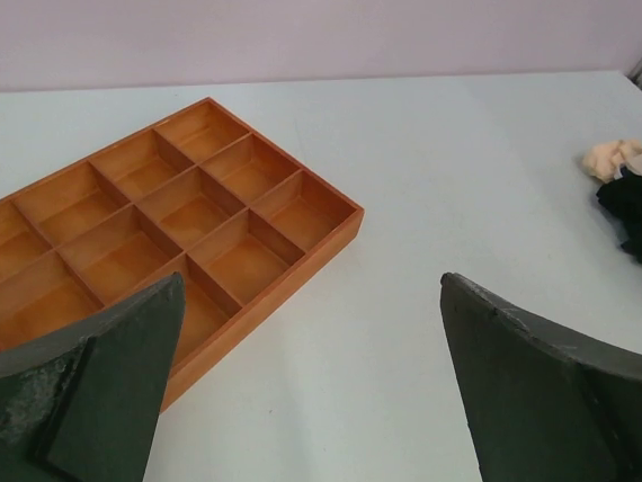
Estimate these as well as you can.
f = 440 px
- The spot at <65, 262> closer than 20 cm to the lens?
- no
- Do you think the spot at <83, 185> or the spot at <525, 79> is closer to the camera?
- The spot at <83, 185> is nearer the lens.
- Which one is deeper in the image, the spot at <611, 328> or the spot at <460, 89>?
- The farther one is the spot at <460, 89>.
